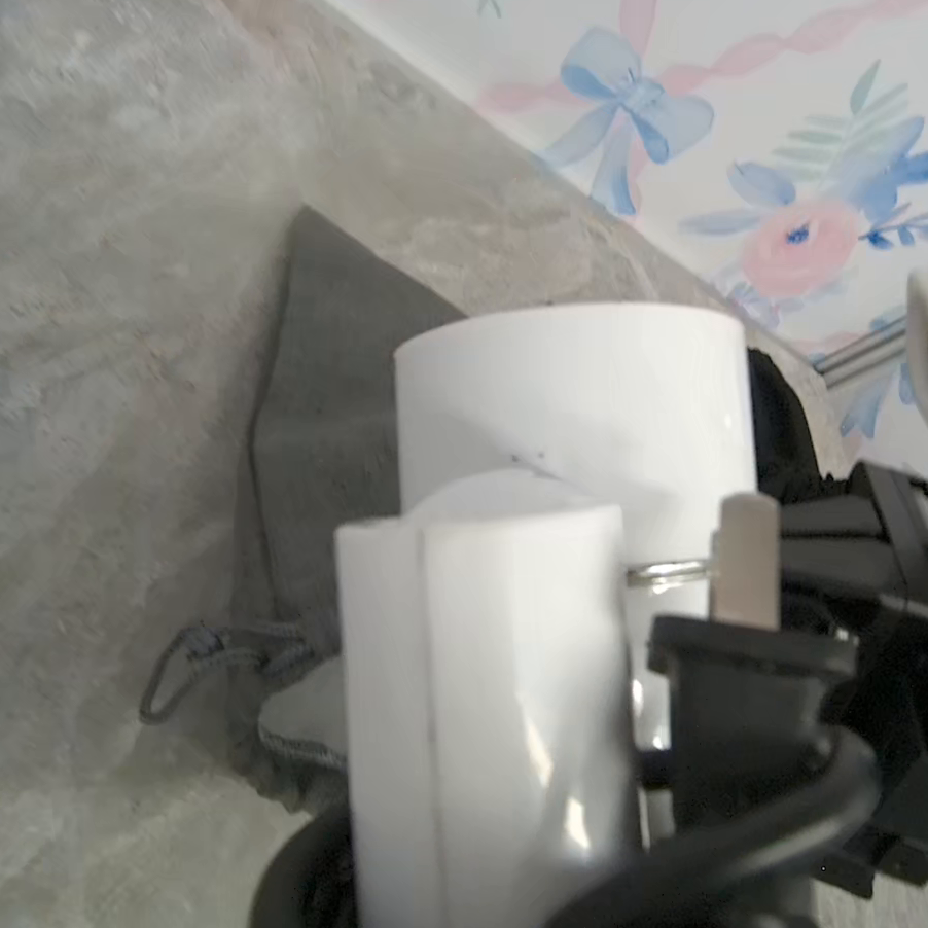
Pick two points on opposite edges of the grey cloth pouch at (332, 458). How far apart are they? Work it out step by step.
Real size ≈ 23.8 cm
Edge pixels: (235, 769), (393, 267)
Size in pixels = √((393 - 235)² + (769 - 267)²) = 526 px
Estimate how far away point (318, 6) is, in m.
0.415
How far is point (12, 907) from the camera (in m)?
0.186
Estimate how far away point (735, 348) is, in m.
0.119
